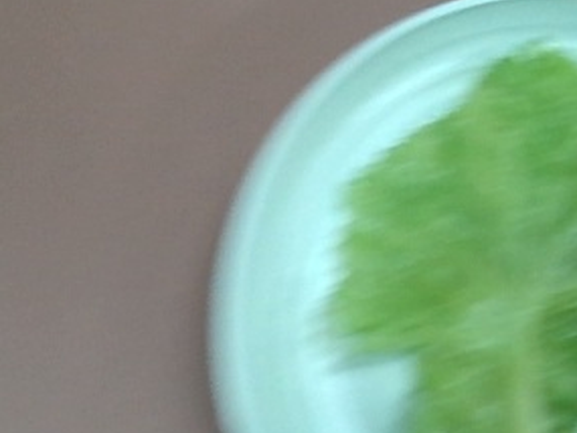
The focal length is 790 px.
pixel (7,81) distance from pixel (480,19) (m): 0.15
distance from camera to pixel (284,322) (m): 0.22
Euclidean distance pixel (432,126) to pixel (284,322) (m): 0.07
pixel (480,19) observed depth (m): 0.24
